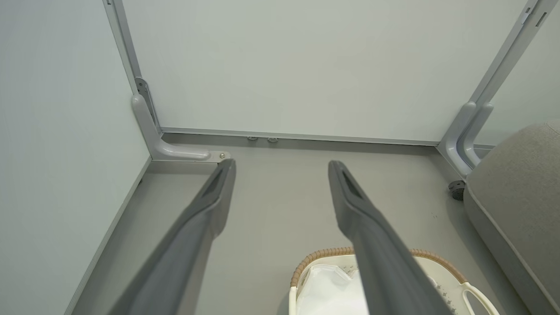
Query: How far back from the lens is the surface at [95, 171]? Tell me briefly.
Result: Somewhere near 15.9 inches.
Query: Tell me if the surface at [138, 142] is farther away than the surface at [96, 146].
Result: Yes.
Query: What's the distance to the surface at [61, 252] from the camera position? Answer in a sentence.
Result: That's 13.0 inches.
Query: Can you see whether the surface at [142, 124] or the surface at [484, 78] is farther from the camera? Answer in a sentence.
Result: The surface at [484, 78] sits farther back.
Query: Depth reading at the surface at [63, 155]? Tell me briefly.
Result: Looks like 12.9 inches.
